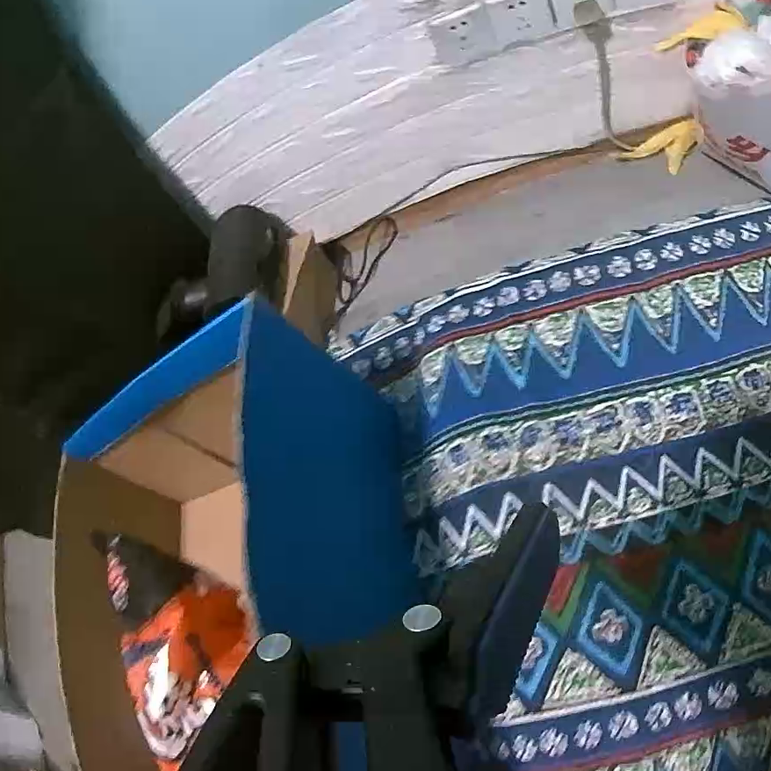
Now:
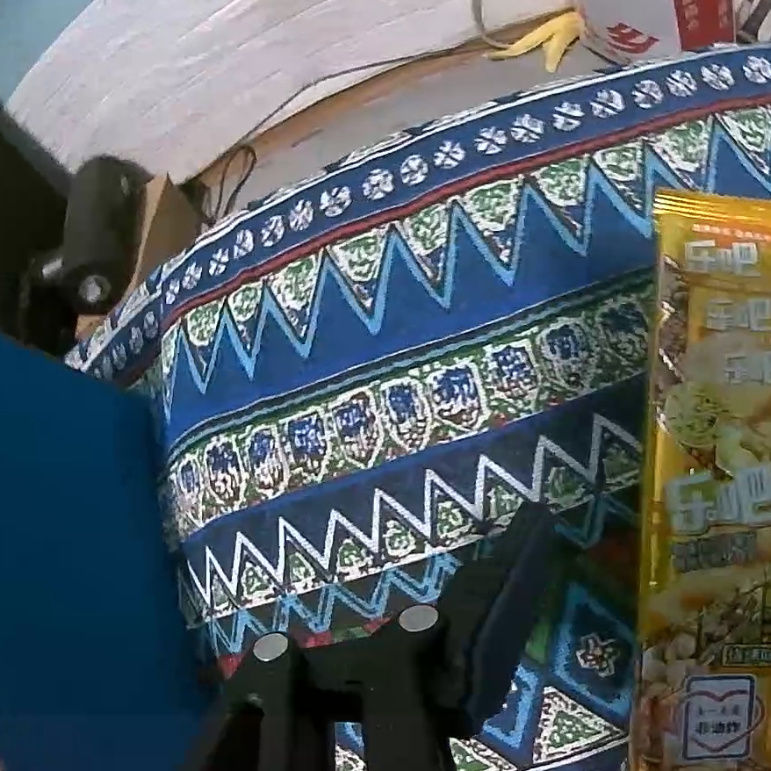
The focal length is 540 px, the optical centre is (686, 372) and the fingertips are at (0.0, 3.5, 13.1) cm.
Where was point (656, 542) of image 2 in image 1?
out of view
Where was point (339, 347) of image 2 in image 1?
[592, 374]
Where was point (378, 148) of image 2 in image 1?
[616, 241]
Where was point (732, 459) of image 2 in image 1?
out of view
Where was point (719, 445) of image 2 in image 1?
out of view
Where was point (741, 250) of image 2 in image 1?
out of view
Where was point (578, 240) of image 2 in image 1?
[761, 315]
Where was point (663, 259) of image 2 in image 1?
out of view
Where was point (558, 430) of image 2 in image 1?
[754, 433]
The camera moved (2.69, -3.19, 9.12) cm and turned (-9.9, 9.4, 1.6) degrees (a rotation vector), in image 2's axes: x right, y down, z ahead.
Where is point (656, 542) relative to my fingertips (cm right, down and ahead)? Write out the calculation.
In image 1: out of view, so can't triangulate
Depth ~ 12.1 cm
Right of the camera ~ -0.7 cm
Down from the camera ~ 4.0 cm
From the fingertips = (right, down, depth) - fingertips = (-0.7, 4.0, 12.1) - (0.0, 3.5, 13.1) = (-0.7, 0.5, -1.0) cm
Would closing now pinch that exact spot? yes
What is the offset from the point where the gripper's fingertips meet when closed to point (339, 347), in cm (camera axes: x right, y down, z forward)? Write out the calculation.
In image 1: (592, 374)
Lens distortion: too large to triangulate
Depth ~ 14.7 cm
Right of the camera ~ -11.1 cm
Down from the camera ~ -0.8 cm
From the fingertips = (right, down, depth) - fingertips = (-11.1, -0.8, 14.7) - (0.0, 3.5, 13.1) = (-11.1, -4.3, 1.6) cm
Would closing now pinch that exact spot? no
